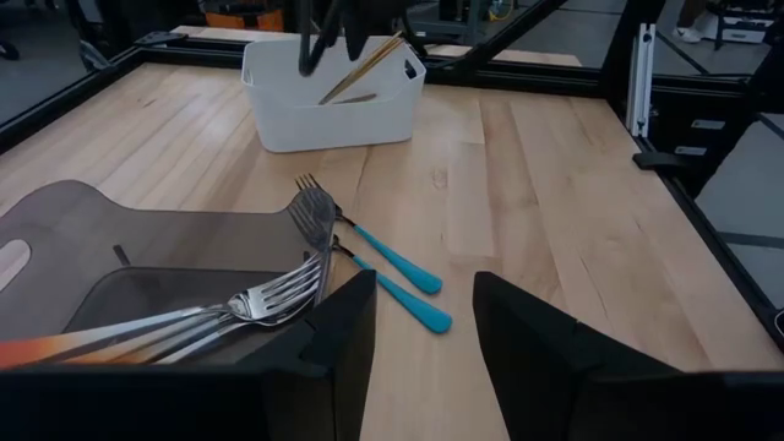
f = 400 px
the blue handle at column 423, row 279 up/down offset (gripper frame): Down 0.09 metres.
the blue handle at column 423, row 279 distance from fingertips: 0.21 metres.
